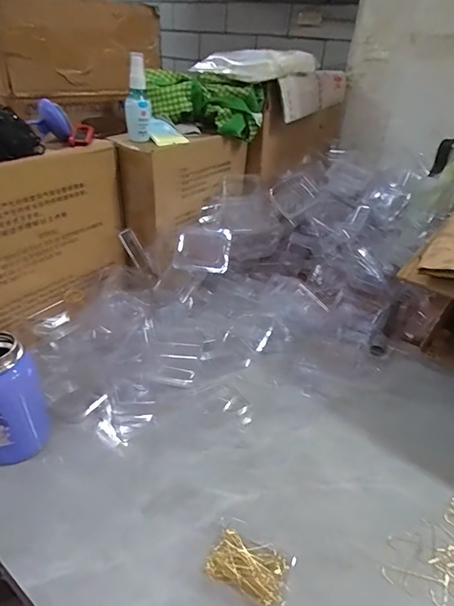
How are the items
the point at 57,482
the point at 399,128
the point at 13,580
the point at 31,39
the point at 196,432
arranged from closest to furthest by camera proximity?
the point at 13,580, the point at 57,482, the point at 196,432, the point at 31,39, the point at 399,128

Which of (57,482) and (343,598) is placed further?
(57,482)

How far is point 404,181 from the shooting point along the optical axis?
83.2cm

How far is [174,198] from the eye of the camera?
685mm

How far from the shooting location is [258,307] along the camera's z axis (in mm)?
710

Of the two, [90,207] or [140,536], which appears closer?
[140,536]

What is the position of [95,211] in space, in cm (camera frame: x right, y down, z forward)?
(-21.0, -14.5, 63.4)

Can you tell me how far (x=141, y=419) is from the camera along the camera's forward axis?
0.51 m

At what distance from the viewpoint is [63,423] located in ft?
1.64

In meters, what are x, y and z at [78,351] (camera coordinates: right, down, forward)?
(-0.223, 0.073, 0.599)

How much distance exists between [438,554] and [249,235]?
53.1 centimetres

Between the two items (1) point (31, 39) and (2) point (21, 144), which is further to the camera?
(1) point (31, 39)

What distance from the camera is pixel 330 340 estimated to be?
662 mm

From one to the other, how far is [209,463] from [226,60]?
0.67 meters

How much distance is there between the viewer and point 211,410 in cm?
53.0

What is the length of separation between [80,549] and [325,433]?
310 mm

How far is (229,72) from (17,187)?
0.42 meters

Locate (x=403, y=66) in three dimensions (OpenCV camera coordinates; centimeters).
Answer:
(39.9, -53.3, 89.9)

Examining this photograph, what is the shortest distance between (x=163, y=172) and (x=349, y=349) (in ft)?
1.36

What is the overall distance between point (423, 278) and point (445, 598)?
1.115 ft

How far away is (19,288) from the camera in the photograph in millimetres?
572

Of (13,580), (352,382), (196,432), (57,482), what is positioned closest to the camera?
(13,580)

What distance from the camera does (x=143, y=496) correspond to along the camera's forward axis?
42.8cm
